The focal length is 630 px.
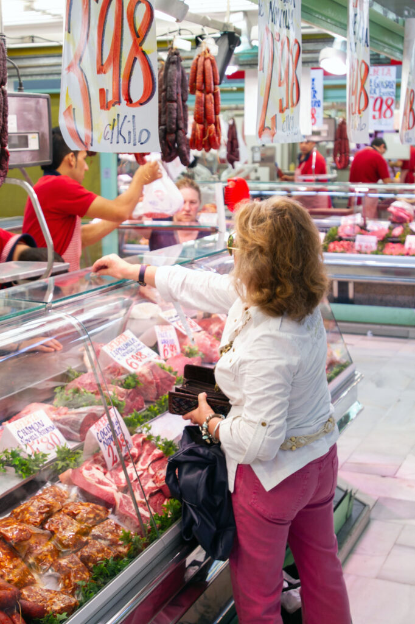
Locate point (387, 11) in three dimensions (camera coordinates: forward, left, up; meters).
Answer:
(6.14, -1.76, 2.93)

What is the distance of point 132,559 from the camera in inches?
81.9

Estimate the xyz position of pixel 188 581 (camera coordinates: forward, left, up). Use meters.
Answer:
(2.24, 0.07, -0.96)

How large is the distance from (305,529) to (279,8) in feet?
9.04

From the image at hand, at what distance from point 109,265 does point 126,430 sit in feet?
2.33

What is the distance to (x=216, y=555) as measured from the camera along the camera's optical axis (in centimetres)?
208

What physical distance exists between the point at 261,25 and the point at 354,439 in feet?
9.79

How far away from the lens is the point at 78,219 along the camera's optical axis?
4.48m

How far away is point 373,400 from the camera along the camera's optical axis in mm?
5480

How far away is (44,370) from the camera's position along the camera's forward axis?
2414 millimetres

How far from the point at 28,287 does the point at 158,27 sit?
755 centimetres

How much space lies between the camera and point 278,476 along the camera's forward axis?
2.00 m

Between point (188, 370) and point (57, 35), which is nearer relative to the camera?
point (188, 370)

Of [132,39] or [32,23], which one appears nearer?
[132,39]

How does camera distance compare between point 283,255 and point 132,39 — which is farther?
point 132,39

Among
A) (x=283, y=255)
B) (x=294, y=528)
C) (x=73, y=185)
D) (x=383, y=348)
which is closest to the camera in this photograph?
(x=283, y=255)

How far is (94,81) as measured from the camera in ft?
8.09

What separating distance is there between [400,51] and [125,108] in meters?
6.45

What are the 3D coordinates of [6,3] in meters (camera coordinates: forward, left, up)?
(7.52, 2.40, 3.69)

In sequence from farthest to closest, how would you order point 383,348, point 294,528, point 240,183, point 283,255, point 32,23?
point 32,23 > point 383,348 > point 240,183 > point 294,528 > point 283,255

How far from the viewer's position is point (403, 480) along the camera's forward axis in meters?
4.19

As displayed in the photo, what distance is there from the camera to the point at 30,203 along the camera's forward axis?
4.51 metres

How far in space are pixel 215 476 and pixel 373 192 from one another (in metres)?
6.11
